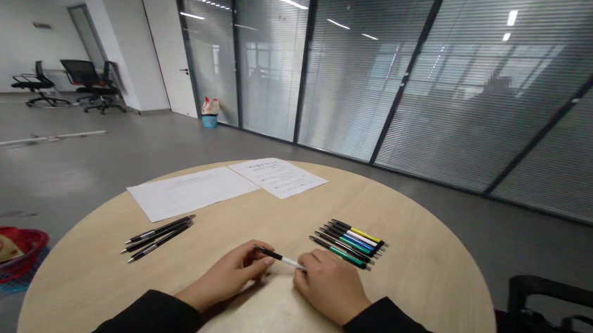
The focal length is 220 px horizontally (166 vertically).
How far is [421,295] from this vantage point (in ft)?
1.186

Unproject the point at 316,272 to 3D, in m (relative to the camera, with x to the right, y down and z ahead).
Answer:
(0.029, 0.208, 0.312)

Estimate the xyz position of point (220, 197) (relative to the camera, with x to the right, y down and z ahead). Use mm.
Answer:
(-206, 113, 598)

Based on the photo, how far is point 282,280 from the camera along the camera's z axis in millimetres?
368

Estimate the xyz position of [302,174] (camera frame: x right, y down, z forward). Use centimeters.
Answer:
(2.0, 3.9, 78.9)

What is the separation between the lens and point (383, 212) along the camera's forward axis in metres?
0.601

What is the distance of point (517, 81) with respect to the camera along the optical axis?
6.042 m

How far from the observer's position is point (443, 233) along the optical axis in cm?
53.6

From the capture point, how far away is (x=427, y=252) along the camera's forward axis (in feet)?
1.551

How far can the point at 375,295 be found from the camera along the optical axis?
35.5cm

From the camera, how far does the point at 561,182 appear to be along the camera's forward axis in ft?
6.627

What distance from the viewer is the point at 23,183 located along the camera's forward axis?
1876 millimetres

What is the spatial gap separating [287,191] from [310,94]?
259.3 centimetres

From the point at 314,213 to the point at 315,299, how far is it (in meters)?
0.286
